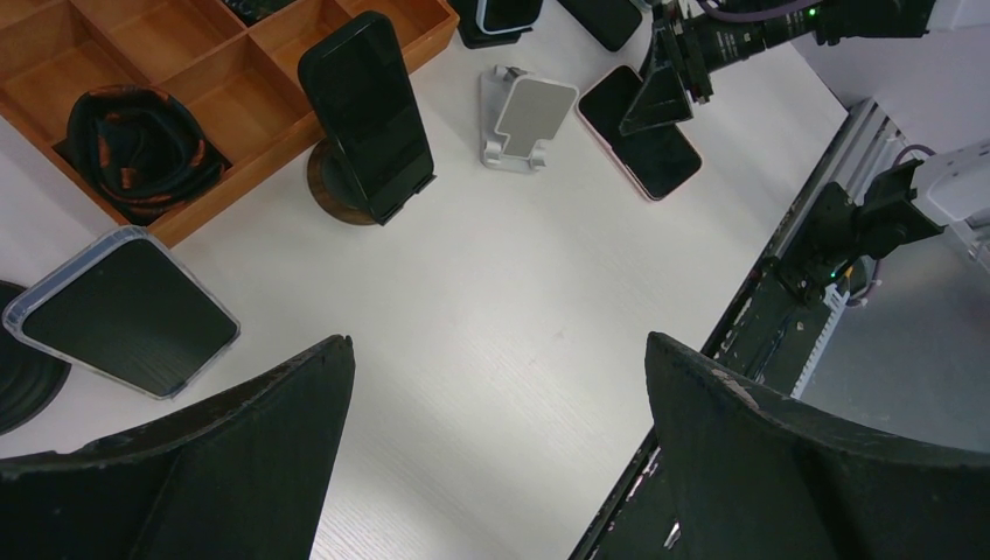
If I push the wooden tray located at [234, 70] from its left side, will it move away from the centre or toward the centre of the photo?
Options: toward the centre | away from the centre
toward the centre

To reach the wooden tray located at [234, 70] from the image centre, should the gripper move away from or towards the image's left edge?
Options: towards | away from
towards

